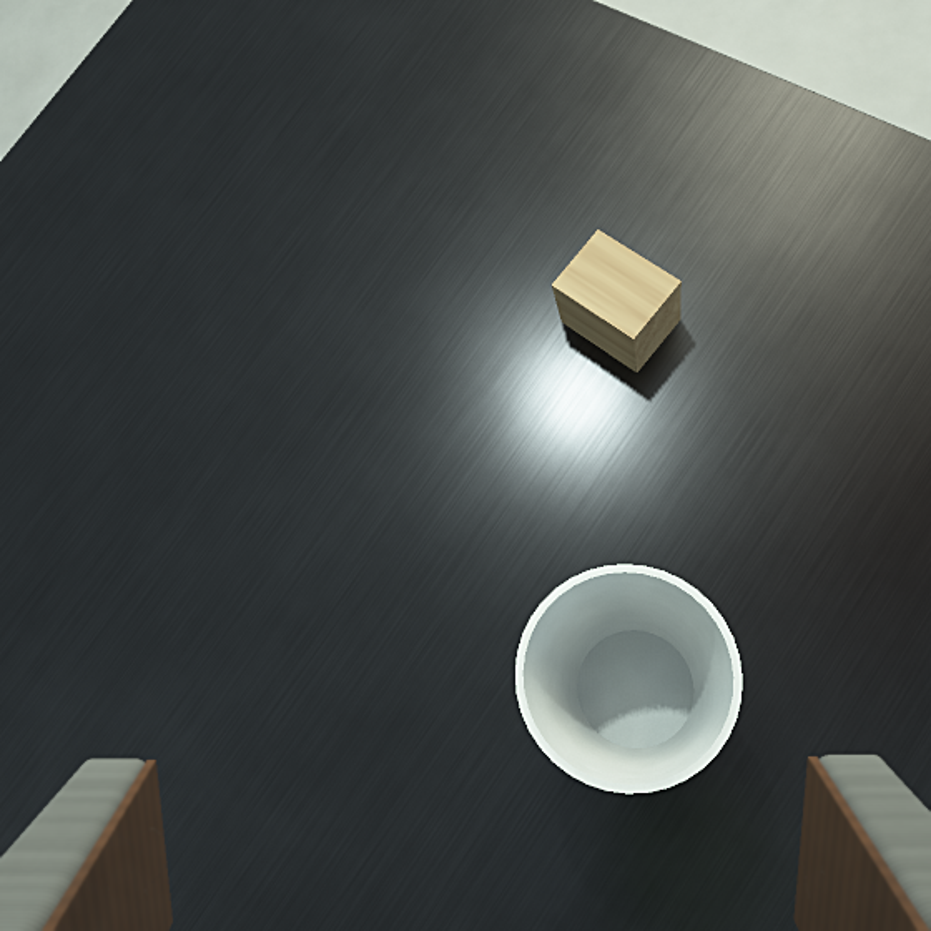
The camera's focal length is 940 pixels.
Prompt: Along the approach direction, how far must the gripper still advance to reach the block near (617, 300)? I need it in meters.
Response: The axial distance from the jaws to the block near (617, 300) is 0.348 m.

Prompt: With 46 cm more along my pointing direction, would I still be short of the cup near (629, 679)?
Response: Nope.

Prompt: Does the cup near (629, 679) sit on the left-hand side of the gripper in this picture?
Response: Nope.

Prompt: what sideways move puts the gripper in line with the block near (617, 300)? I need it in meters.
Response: Measured sideways from the fingers, the position of the block near (617, 300) is 0.064 m right.

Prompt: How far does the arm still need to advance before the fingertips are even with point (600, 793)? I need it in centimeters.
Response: In the gripper's forward direction, the gap from the tips to point (600, 793) measures 27.5 cm.

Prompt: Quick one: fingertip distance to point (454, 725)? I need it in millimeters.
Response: The distance separating point (454, 725) from the fingertips is 339 mm.

